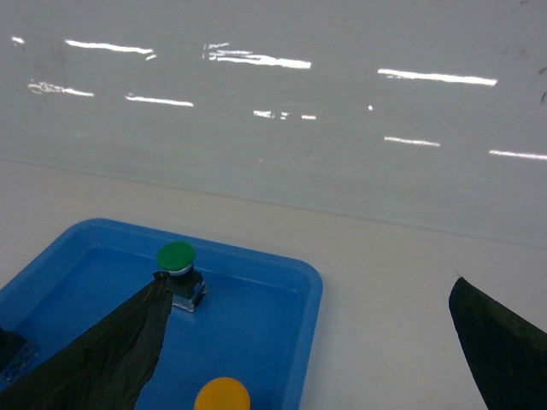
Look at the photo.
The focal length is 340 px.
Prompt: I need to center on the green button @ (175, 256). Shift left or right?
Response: left

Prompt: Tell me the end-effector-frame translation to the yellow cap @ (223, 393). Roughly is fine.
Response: 5 cm left, 17 cm down and 7 cm forward

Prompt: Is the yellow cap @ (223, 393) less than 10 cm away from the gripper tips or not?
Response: no

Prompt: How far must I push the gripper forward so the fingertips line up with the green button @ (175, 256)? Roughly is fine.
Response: about 20 cm

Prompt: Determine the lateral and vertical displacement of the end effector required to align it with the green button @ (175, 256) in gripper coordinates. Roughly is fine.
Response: 12 cm left and 14 cm down

